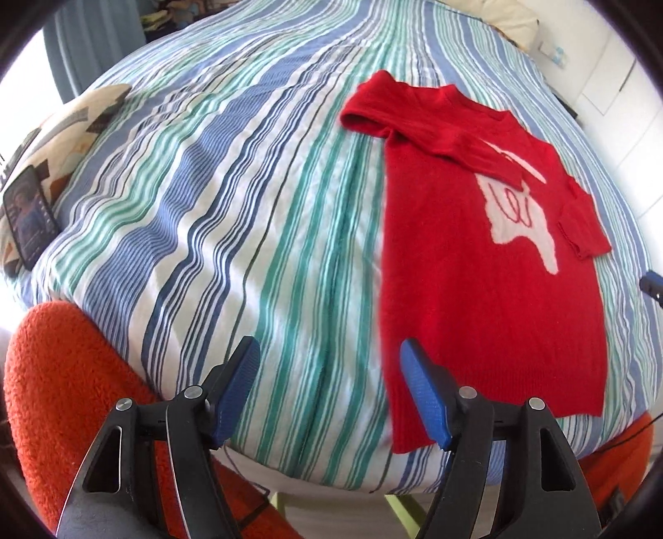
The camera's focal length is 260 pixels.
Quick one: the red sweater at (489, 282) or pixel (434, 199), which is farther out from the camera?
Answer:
pixel (434, 199)
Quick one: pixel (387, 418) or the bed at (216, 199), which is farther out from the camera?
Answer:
the bed at (216, 199)
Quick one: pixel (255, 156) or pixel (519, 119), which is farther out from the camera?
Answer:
pixel (519, 119)
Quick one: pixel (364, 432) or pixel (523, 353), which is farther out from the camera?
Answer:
pixel (523, 353)
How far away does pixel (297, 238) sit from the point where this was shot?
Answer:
7.8 inches
